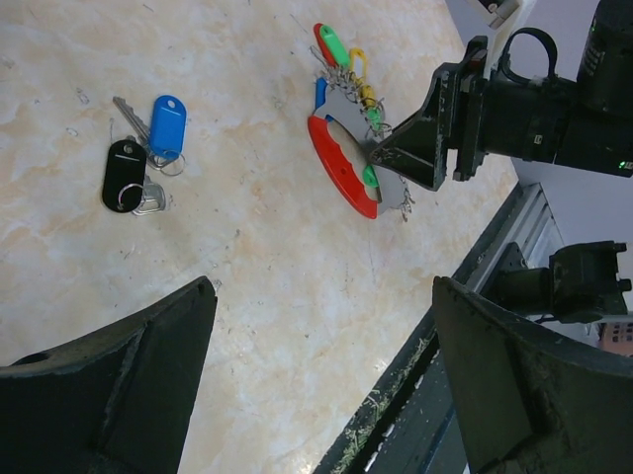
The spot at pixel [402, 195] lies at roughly 43.2 centimeters from the camera.
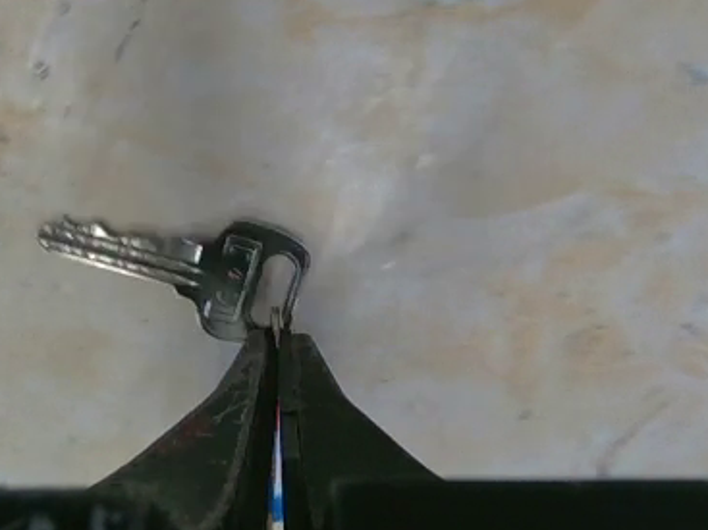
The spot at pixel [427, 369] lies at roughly 17.5 centimeters from the camera.
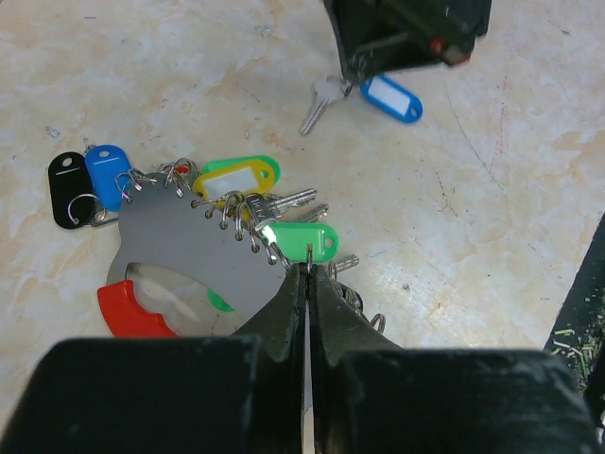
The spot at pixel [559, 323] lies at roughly 23.6 centimeters from the camera.
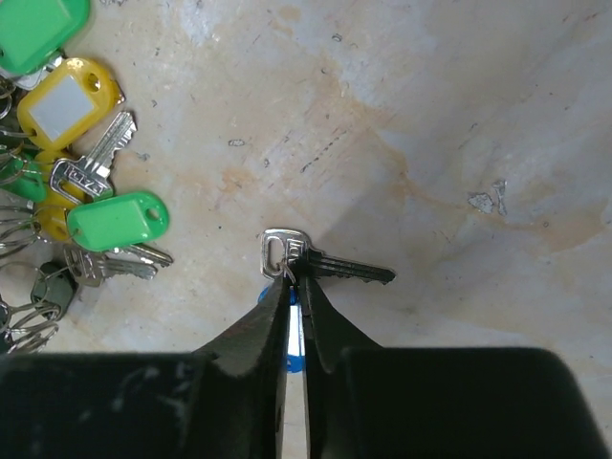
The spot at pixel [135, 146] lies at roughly 14.9 centimeters from the camera.
